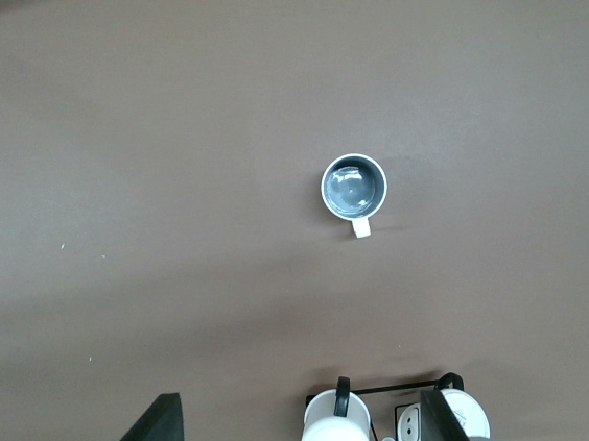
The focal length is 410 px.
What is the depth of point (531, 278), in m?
0.608
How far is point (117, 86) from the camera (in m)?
0.581
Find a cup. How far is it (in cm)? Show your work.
Location: (336, 433)
Opposite edges: (304, 431), (368, 431)
Apparent size = 368 - 304 = 64 px
Real size ≈ 8.0 cm
Depth = focal length * real size / apparent size = 410 * 8.0 / 64 = 51.2 cm
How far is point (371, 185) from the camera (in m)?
0.561
